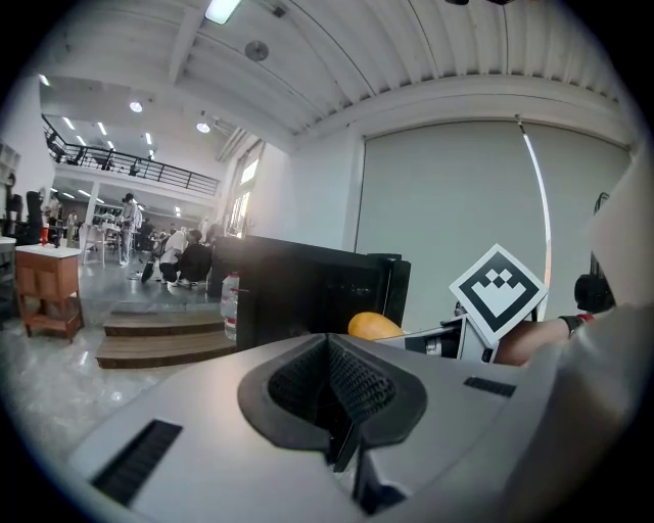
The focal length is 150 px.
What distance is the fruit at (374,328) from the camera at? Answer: About 7.8 inches
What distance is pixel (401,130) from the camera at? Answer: About 57.6 inches
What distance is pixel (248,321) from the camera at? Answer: About 12.4 inches
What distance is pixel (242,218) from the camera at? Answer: About 154.9 inches
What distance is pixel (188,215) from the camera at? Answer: About 174.7 inches
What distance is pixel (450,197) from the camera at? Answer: About 45.9 inches
